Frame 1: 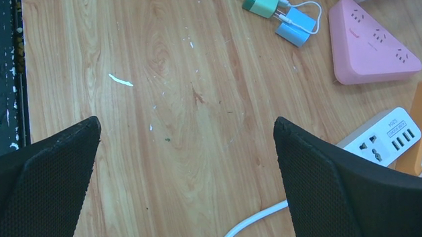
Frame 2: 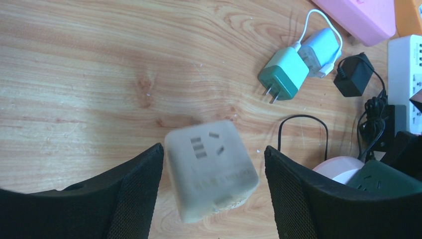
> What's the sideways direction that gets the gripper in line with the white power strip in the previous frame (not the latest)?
right
